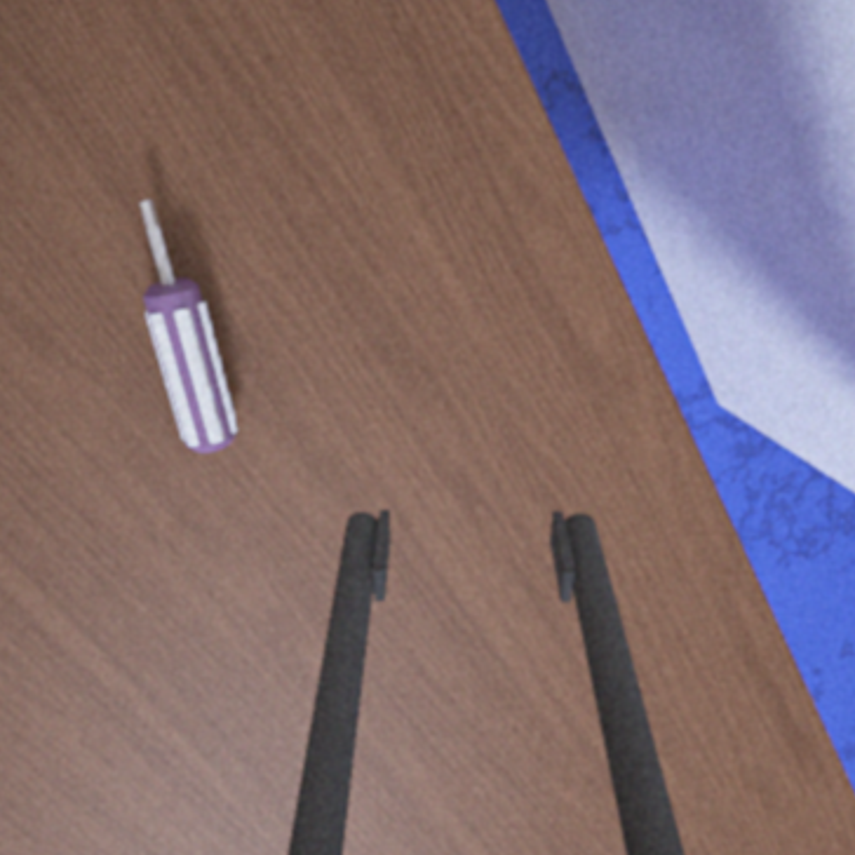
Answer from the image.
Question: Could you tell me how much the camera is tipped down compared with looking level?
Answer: Roughly 67 degrees.

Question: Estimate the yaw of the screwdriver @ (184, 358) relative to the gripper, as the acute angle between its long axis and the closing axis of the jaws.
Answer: Roughly 82 degrees.

